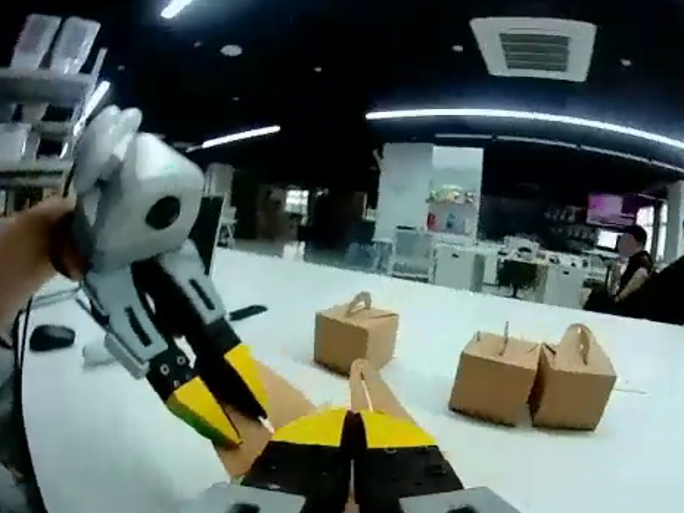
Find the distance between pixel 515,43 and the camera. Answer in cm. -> 167.6
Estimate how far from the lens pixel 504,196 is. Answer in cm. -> 444.5
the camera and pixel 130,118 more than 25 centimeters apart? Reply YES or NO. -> NO
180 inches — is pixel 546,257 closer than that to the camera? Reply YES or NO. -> YES
